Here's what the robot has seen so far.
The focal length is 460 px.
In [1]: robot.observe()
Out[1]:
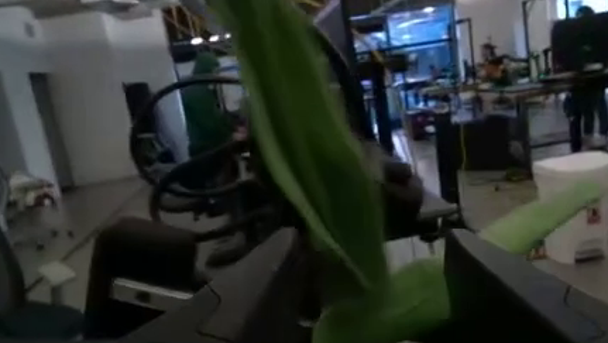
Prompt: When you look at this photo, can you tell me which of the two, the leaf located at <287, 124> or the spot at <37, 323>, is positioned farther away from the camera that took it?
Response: The spot at <37, 323>

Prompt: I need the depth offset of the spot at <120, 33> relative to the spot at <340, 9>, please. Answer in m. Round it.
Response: 4.8 meters

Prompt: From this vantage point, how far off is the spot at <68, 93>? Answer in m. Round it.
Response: 5.8 meters

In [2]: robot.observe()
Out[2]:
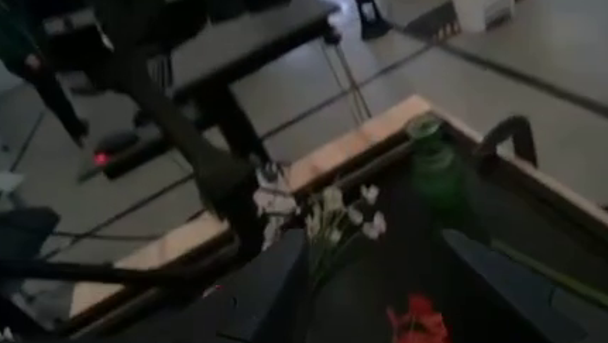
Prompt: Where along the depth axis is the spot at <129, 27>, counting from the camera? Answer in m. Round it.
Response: 0.3 meters

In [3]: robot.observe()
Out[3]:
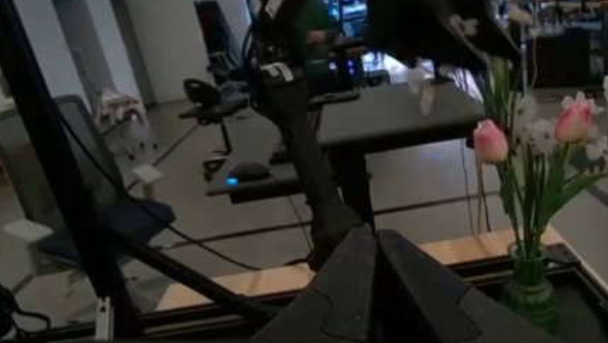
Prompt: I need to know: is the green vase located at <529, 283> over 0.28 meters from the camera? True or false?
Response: True

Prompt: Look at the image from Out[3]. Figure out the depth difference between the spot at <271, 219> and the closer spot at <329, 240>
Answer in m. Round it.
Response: 2.5 meters

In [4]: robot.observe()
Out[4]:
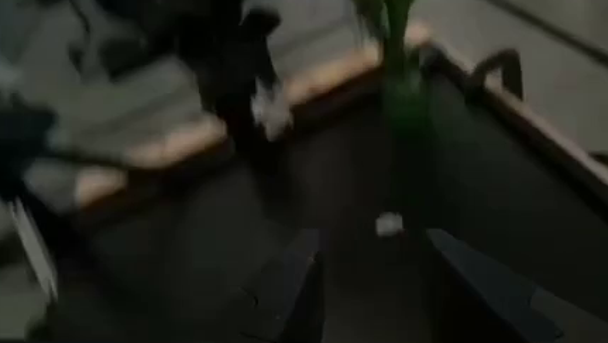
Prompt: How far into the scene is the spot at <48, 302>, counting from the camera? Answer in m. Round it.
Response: 0.7 meters

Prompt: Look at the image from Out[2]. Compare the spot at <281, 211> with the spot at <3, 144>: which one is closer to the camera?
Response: The spot at <281, 211>

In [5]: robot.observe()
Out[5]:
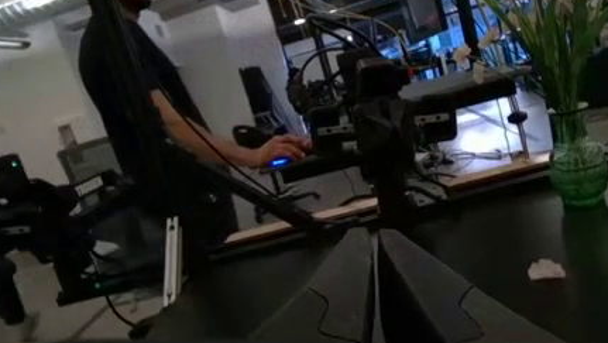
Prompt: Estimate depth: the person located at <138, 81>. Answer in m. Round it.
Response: 0.8 meters

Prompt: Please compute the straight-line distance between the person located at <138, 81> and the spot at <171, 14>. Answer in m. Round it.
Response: 5.3 meters

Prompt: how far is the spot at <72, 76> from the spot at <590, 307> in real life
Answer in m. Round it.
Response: 5.6 meters

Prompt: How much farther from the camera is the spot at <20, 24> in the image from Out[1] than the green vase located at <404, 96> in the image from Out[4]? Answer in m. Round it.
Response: 4.9 meters

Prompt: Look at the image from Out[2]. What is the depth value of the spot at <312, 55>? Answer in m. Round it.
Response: 3.8 meters

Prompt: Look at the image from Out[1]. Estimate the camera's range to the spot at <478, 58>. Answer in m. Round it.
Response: 5.4 meters

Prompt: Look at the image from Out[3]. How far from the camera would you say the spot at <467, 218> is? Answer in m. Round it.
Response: 2.7 meters

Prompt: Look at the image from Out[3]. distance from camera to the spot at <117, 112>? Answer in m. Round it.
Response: 5.1 meters

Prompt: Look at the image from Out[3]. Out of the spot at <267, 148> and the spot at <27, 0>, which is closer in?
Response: The spot at <267, 148>

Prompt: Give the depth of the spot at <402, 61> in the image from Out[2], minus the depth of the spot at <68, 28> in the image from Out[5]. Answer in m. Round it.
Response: -2.1 meters

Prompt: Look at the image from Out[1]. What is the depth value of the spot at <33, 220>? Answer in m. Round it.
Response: 4.7 meters

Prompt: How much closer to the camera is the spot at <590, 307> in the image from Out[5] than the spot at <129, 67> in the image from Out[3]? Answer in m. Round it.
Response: 5.3 meters

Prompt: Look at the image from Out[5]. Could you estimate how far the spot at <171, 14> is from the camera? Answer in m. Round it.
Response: 5.6 meters

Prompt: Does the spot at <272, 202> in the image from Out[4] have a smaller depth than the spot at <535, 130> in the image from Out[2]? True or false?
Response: True

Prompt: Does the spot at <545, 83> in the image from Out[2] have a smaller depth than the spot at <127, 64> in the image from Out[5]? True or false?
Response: False

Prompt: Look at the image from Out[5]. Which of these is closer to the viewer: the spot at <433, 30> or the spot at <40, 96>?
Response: The spot at <433, 30>

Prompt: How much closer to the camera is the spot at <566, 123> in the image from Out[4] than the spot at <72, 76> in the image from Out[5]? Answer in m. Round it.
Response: 3.4 meters

